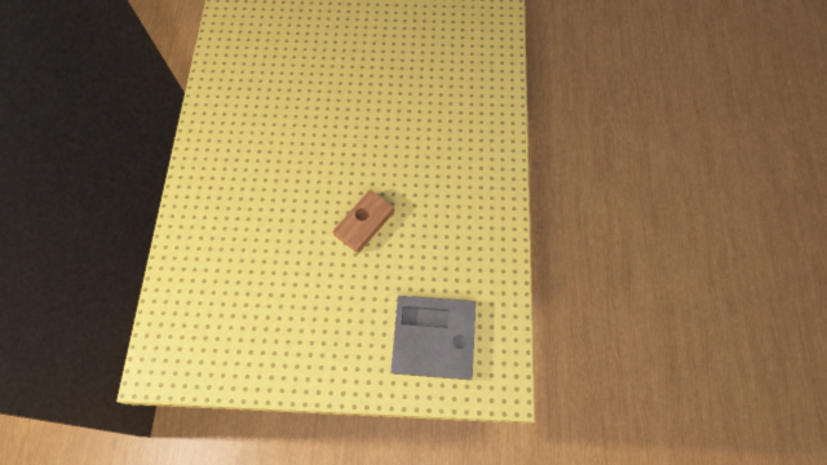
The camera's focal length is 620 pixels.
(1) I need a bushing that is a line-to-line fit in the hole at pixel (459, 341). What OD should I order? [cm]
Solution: Approximately 1.7 cm.
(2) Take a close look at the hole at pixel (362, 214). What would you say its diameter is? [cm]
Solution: Approximately 1.9 cm.
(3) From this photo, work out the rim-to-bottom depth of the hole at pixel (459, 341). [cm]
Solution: Approximately 0.6 cm.
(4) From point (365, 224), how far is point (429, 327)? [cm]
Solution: Approximately 16.1 cm.
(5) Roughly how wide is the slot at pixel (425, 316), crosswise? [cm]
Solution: Approximately 2.4 cm.
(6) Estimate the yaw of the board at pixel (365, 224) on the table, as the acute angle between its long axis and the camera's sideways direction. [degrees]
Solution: Approximately 52°.
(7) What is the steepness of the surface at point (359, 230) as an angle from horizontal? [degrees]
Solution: Approximately 0°.
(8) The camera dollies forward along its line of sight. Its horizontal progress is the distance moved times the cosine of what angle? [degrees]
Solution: Approximately 68°.
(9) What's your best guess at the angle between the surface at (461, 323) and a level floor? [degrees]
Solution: Approximately 0°.
